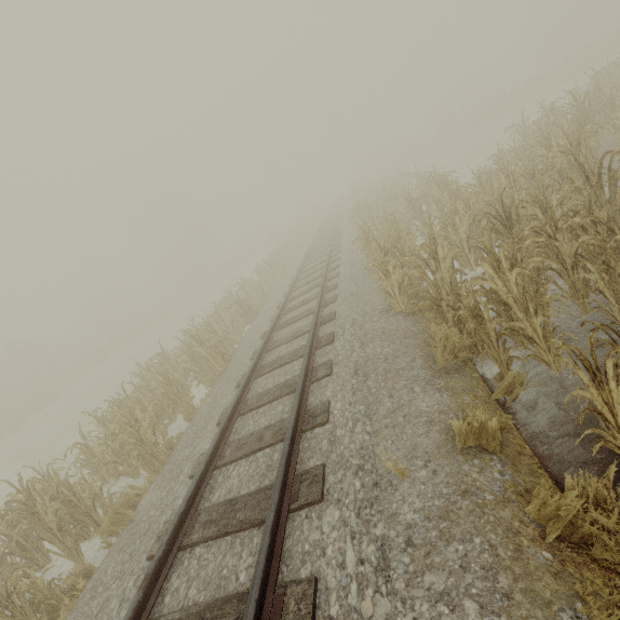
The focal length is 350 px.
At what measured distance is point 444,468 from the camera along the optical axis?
11.5 ft

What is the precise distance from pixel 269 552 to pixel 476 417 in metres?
2.39

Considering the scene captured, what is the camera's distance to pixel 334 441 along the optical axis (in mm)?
4445

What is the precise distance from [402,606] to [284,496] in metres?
1.61

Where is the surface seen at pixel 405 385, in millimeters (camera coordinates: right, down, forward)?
(1337, 1047, 4923)

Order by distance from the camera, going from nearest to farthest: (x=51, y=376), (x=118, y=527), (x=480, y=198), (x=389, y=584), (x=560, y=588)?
(x=560, y=588) → (x=389, y=584) → (x=118, y=527) → (x=480, y=198) → (x=51, y=376)

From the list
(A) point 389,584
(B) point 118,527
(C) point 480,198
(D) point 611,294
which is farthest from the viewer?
(C) point 480,198

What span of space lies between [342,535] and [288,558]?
1.87 feet

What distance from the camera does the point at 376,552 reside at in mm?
3085

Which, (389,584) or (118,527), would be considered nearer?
(389,584)

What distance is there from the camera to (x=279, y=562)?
328 centimetres

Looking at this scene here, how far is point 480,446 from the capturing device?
367 centimetres

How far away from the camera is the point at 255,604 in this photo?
2867 mm

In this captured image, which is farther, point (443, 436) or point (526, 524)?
point (443, 436)

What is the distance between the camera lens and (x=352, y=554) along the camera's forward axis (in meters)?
3.09

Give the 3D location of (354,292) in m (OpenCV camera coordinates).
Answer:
(1.23, -0.50, 9.59)

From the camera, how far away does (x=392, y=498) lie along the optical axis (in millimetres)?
3489

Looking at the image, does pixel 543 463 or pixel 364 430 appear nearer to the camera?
pixel 543 463
